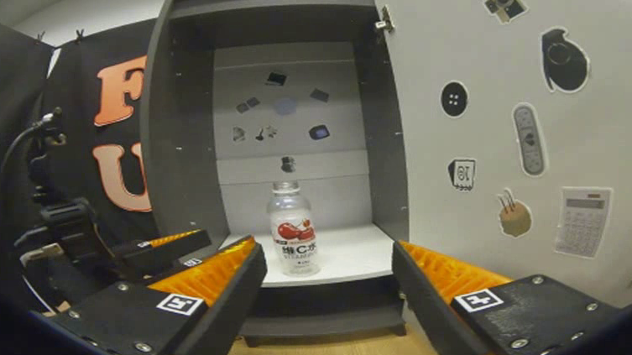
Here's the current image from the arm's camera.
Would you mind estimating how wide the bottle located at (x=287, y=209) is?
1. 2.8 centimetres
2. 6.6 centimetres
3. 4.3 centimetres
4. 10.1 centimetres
2

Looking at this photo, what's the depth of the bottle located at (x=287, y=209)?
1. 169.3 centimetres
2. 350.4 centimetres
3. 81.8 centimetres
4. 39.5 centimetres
4

